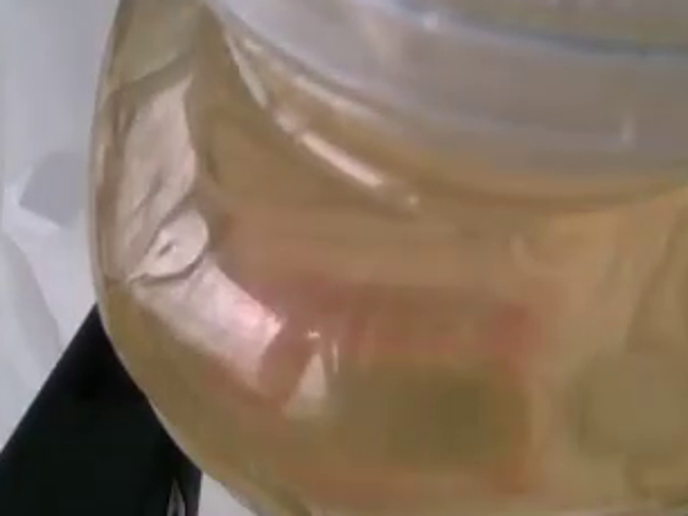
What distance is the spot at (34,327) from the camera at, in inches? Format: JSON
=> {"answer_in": 6.6}
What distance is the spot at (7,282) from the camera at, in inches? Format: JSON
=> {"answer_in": 6.5}
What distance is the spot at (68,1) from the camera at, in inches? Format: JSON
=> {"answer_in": 7.9}
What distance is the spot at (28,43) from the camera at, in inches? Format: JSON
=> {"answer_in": 7.5}
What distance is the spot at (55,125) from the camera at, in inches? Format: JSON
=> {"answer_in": 7.6}
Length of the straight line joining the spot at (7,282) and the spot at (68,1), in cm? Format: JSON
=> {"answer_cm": 8.4}
